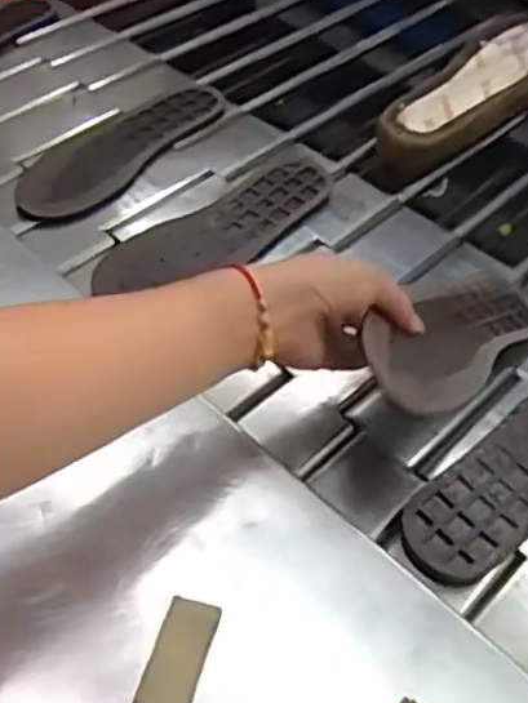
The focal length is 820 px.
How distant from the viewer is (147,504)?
1.684ft

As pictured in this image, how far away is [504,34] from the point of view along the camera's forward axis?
85.4 centimetres

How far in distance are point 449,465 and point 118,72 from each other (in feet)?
1.831

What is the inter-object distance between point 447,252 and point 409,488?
250mm

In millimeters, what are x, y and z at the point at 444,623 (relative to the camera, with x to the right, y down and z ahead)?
(96, 145, 458)

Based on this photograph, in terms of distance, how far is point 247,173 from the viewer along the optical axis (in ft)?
2.484

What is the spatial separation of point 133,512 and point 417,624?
178 mm

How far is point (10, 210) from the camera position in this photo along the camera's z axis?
0.689 meters

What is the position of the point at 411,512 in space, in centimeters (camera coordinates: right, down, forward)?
(9.2, 10.1, 53.7)

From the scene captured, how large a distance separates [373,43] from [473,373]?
58.0 cm

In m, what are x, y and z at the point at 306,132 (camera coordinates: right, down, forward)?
(0.042, -0.224, 0.825)

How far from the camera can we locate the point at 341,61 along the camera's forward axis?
0.949 meters

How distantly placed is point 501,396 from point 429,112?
31.9cm

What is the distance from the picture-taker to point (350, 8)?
103.9 centimetres

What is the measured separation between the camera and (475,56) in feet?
2.737

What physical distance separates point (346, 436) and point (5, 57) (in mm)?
583

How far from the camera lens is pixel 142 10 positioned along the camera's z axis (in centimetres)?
97.4

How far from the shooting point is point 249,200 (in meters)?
0.722
